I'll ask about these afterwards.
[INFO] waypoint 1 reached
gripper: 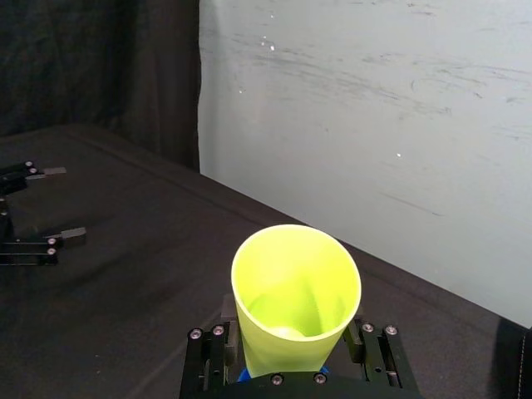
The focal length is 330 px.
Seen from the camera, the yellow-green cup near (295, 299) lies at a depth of 186mm.
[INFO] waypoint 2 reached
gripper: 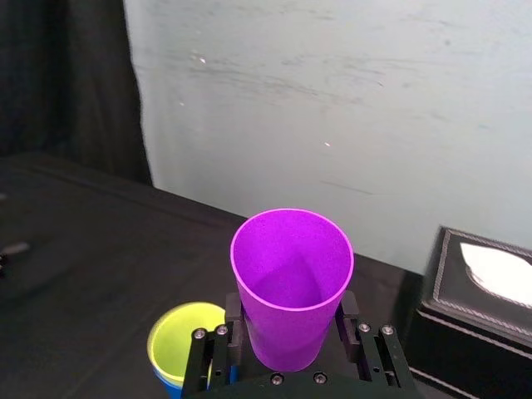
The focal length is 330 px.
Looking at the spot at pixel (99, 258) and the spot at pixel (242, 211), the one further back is the spot at pixel (242, 211).
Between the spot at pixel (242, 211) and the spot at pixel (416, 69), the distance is 547mm.
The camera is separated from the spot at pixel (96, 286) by 405mm.
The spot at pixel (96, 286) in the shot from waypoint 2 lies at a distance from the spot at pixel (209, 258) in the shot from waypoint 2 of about 143mm.
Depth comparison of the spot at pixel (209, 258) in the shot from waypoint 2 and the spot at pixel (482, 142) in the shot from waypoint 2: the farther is the spot at pixel (482, 142) in the shot from waypoint 2.
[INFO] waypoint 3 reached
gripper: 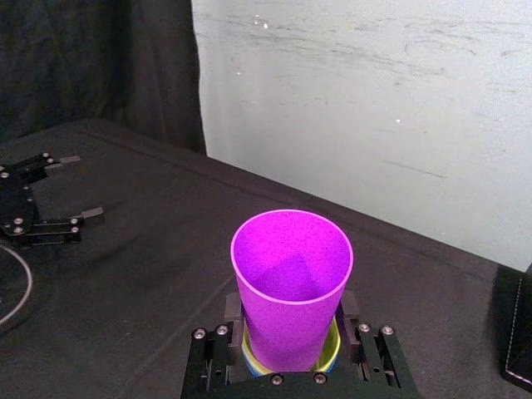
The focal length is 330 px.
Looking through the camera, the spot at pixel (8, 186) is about 303mm away.
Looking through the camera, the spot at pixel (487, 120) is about 536mm away.
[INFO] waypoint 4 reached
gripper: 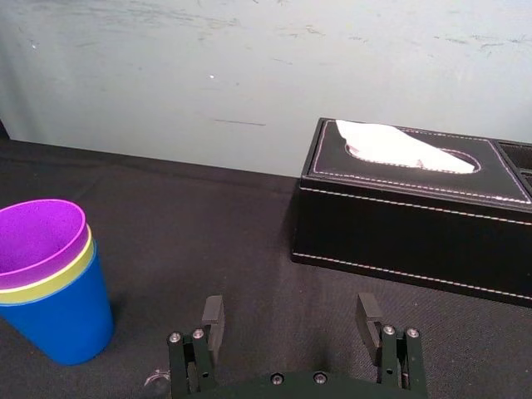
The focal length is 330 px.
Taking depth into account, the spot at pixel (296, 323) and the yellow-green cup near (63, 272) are 167mm apart.
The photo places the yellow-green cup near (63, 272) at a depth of 176mm.
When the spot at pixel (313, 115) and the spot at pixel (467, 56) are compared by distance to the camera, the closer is the spot at pixel (467, 56).
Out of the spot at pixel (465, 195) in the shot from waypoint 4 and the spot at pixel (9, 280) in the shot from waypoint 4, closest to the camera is the spot at pixel (9, 280) in the shot from waypoint 4.
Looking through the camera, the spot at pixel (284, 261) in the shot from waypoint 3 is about 188mm away.
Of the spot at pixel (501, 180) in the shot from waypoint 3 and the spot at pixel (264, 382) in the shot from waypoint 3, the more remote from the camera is the spot at pixel (501, 180) in the shot from waypoint 3.
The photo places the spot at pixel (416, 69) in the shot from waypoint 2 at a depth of 541mm.
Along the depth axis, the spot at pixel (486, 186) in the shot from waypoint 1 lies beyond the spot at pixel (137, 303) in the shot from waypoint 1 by 210mm.
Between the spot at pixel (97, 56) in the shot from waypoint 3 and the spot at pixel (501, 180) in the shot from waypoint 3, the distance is 838mm.
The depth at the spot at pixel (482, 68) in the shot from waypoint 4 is 527mm.
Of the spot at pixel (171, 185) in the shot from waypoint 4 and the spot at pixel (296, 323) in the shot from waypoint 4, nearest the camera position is the spot at pixel (296, 323) in the shot from waypoint 4.
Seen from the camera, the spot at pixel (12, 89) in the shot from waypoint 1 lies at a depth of 606mm.
